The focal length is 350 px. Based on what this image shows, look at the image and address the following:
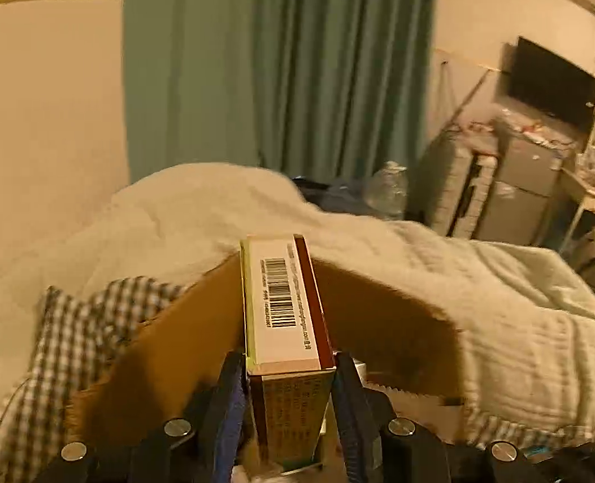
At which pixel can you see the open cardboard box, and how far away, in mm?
(166, 368), 225 mm

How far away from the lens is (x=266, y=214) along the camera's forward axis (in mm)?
672

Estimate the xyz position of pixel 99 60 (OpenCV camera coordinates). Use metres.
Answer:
(-0.401, -0.384, 0.561)

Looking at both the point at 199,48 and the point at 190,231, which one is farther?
the point at 199,48

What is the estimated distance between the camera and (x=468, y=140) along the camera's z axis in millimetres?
1705

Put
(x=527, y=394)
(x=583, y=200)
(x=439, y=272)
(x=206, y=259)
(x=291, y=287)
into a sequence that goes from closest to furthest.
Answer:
(x=291, y=287)
(x=527, y=394)
(x=206, y=259)
(x=439, y=272)
(x=583, y=200)

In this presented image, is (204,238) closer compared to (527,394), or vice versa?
(527,394)

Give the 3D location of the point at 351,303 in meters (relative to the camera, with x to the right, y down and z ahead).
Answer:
(0.052, 0.059, 0.327)

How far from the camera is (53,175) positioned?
0.53 meters

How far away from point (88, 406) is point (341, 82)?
2.21 metres

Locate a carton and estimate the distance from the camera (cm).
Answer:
(285, 317), 12.2 cm

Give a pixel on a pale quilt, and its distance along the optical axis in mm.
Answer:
(499, 294), 443 mm

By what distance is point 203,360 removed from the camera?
274mm

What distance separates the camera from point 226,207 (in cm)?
66.6

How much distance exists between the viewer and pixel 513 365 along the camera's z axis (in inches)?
14.59

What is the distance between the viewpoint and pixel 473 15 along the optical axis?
1587 millimetres

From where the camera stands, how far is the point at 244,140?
1.62 meters

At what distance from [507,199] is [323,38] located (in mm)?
1447

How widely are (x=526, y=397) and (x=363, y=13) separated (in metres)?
2.14

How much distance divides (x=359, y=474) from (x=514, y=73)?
2.35 metres

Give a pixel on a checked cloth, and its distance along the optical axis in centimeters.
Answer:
(75,328), 34.9 centimeters

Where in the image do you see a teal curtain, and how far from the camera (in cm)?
(290, 29), 186.8 cm
